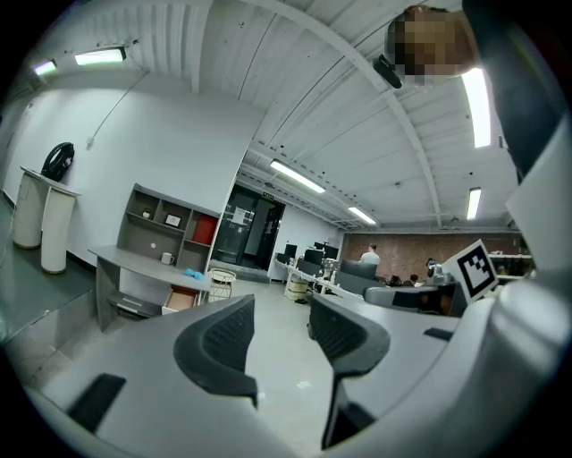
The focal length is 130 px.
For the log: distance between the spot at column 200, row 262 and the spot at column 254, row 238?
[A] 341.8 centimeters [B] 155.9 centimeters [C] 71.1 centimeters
[A] 341.8 centimeters
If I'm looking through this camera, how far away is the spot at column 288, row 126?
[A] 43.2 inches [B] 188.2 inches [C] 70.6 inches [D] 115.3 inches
[C] 70.6 inches
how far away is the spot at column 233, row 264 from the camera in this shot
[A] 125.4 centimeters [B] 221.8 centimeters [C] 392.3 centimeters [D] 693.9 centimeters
[C] 392.3 centimeters
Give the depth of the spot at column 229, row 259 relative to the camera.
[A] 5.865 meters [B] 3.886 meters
[B] 3.886 meters
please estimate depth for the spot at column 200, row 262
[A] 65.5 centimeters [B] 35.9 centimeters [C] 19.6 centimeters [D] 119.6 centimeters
[D] 119.6 centimeters
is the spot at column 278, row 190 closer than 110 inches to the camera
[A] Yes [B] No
[B] No
